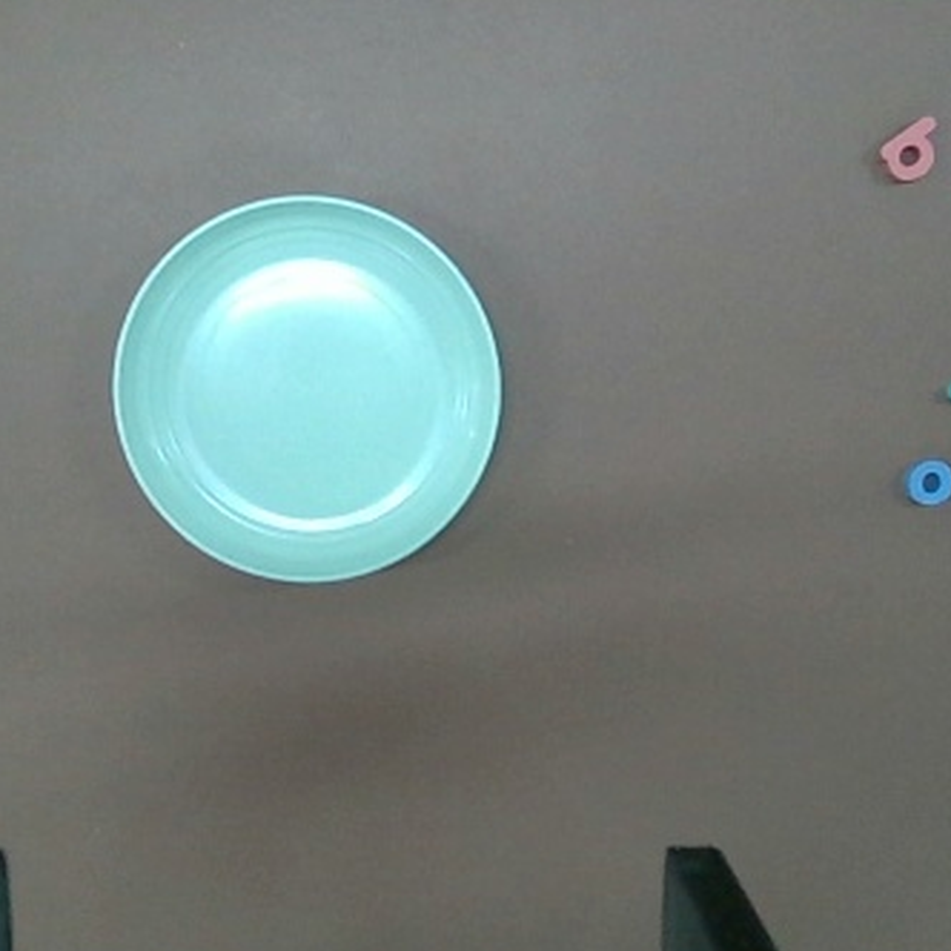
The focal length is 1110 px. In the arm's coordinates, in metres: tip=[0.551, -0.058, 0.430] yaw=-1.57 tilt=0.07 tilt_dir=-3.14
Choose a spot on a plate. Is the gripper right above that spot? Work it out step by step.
Plate: pixel (307, 373)
Where the gripper would land: (390, 439)
Error right in the image ≈ -0.043 m
Error up in the image ≈ 0.035 m
Image right, in the arm's axes = (cos(yaw), sin(yaw)) = (cos(-1.57), sin(-1.57)) = (0.001, -1.000)
Image up, in the arm's axes = (-sin(yaw), cos(yaw)) = (1.000, 0.001)
Move = error right × image right + error up × image up = -0.043 × (0.001, -1.000) + 0.035 × (1.000, 0.001) = (0.035, 0.043) m
Goal = tip + move = (0.551, -0.058) + (0.035, 0.043) = (0.586, -0.015) m
Length of the move = √(0.035² + 0.043²) = 0.055 m
Lined up (within 0.02 m)? 0.055 ≥ 0.02, so no
